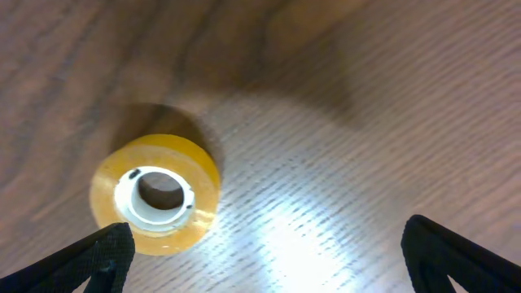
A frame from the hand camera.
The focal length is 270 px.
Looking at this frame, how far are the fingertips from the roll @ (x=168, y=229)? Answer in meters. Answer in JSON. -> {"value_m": 0.051}
